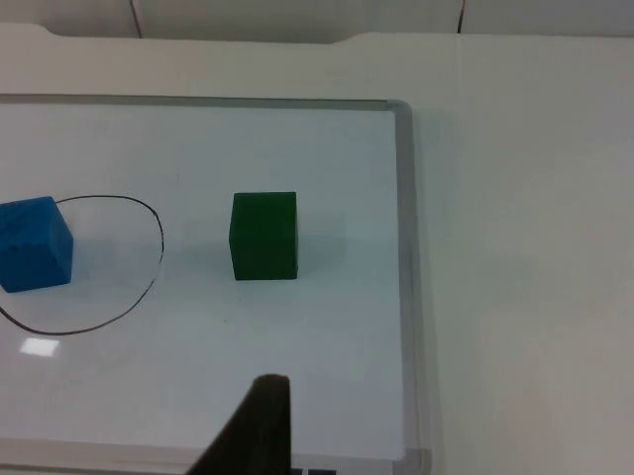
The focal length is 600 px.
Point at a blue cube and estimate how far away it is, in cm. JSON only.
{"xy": [35, 244], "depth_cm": 43.7}
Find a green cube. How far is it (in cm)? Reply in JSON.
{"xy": [264, 237], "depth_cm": 43.4}
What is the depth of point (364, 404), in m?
0.398
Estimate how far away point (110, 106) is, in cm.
63.1
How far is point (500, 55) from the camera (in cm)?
67.5
